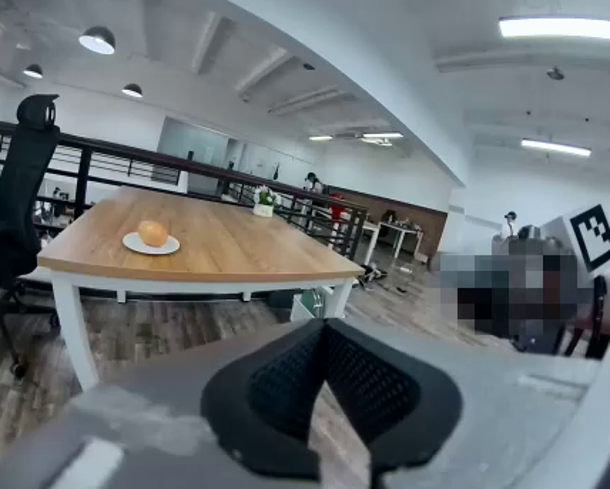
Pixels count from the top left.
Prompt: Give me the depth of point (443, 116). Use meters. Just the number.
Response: 2.92

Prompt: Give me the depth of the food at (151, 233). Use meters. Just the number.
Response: 0.50

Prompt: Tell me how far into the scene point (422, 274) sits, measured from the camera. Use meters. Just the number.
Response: 3.86

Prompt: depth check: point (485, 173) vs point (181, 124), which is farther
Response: point (181, 124)

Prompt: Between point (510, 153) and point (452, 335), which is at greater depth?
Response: point (510, 153)

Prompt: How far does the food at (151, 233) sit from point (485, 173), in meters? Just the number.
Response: 6.00

